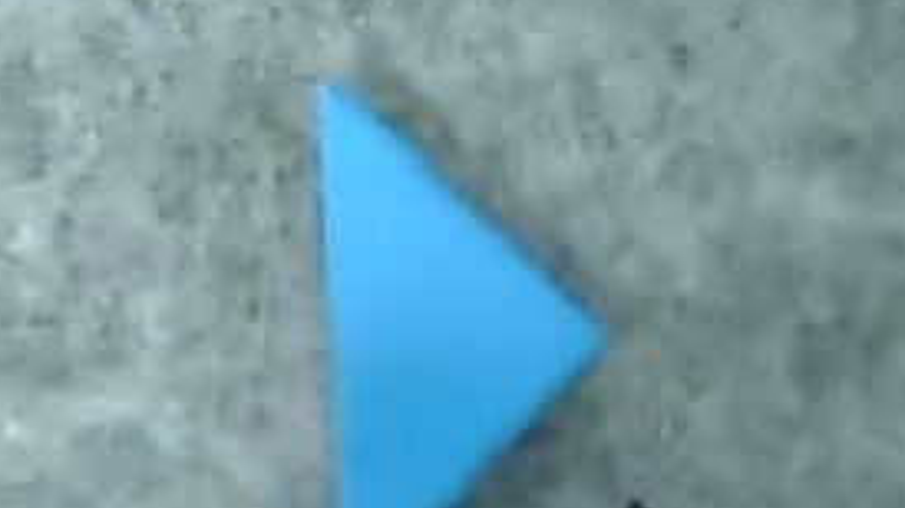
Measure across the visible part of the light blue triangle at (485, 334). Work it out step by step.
Real size ≈ 2.3 cm
Edge pixels: (330, 343), (600, 329)
Size in the image = √((600 − 330)² + (343 − 329)²) = 270 px
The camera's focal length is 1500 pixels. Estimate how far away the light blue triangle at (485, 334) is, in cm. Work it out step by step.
Distance from the camera = focal length × real size / size in the image = 1500 × 2.3 / 270 = 12.8 cm
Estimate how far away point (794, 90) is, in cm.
13.5
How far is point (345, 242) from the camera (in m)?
0.129
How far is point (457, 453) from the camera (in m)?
0.130
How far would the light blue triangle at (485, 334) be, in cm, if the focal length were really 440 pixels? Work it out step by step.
Distance from the camera = focal length × real size / size in the image = 440 × 2.3 / 270 = 3.7 cm
